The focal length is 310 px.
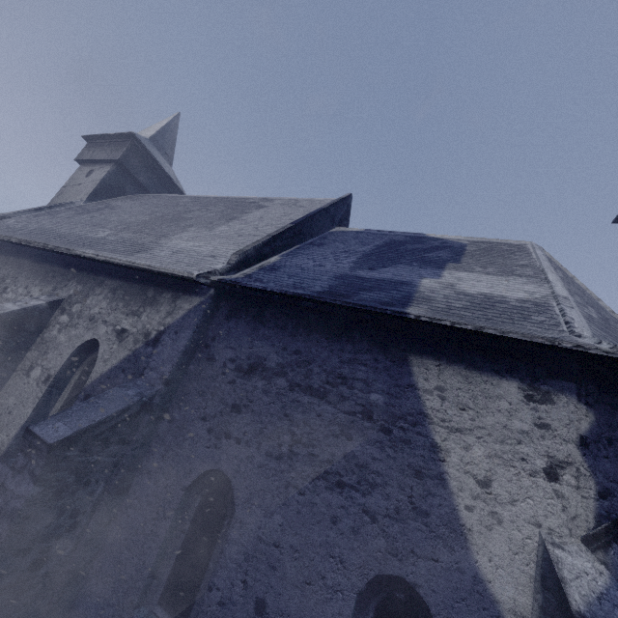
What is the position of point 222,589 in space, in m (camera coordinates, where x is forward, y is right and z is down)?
(4.21, -1.18, 3.82)

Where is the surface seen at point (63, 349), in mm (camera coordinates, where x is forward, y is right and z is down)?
(6914, -5499, 897)

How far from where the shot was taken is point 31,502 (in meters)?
4.08

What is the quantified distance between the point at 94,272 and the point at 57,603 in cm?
644

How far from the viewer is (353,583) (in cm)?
378

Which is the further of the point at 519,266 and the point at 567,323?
the point at 519,266

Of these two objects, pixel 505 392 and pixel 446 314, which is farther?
pixel 446 314

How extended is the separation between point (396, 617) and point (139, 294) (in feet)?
23.0

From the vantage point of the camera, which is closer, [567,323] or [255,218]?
[567,323]

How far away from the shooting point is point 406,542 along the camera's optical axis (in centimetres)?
379

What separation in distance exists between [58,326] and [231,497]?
589 cm

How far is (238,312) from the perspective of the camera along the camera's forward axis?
6191 mm

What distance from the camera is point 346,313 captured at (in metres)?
5.40

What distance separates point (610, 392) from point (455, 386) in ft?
6.37

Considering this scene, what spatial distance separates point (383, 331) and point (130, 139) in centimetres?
1802

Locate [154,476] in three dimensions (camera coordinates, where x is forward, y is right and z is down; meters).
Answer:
(5.25, -2.62, 2.85)

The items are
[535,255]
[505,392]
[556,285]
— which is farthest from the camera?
[535,255]

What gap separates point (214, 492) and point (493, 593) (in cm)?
390

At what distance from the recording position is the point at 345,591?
3.78 metres

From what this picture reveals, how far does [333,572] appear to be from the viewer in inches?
153

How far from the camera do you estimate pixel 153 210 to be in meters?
12.5

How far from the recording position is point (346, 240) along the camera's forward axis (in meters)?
9.29

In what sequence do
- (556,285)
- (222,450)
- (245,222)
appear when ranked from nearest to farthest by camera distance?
(222,450), (556,285), (245,222)
